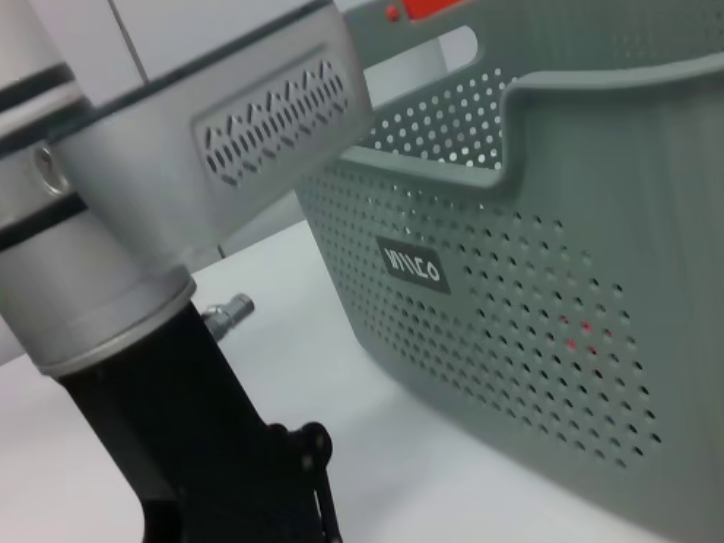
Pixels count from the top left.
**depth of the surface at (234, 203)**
0.266 m.

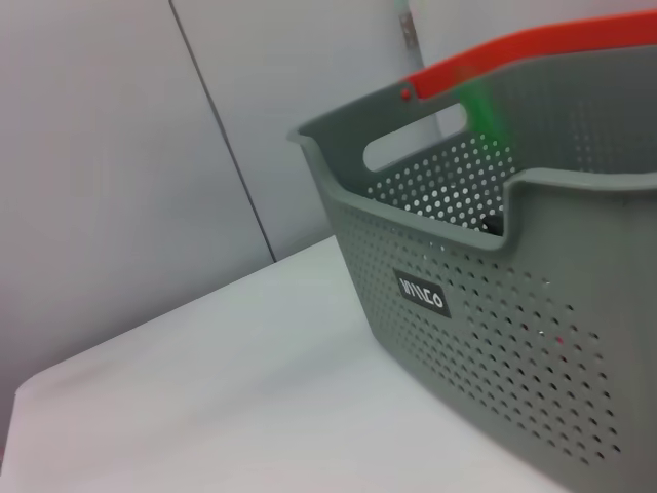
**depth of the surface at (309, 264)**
0.739 m.

